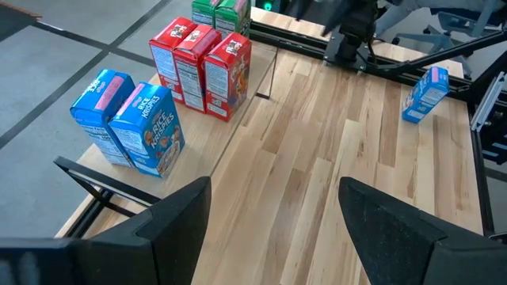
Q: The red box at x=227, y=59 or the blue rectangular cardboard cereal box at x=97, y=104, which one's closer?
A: The blue rectangular cardboard cereal box.
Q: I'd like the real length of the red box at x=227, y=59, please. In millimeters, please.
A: 136 millimeters.
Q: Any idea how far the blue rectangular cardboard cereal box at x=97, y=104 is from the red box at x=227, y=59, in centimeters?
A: 16.9 centimeters.
